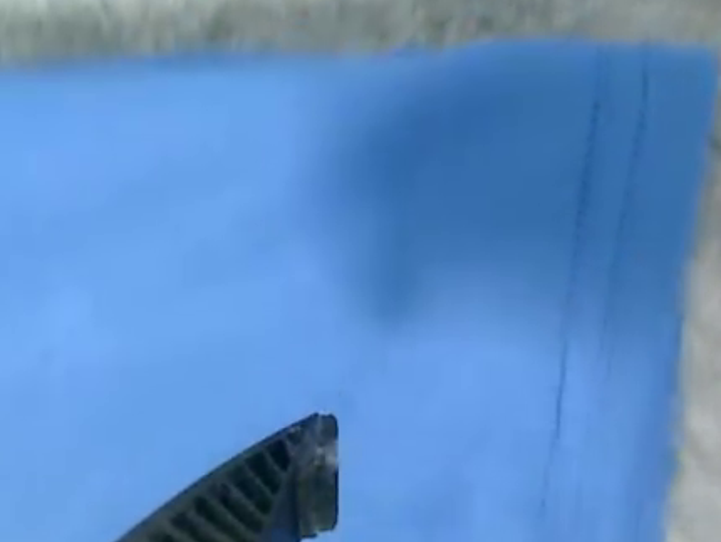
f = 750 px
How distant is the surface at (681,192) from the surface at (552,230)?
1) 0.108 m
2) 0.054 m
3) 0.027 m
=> 3
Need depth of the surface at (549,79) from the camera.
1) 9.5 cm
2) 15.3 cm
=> 2
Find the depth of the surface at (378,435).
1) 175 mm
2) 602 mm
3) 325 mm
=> 1
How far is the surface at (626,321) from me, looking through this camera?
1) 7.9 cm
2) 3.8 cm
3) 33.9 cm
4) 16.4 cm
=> 4
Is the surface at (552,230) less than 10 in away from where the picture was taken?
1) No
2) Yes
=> 2
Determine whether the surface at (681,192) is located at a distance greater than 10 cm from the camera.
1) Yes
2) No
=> 1
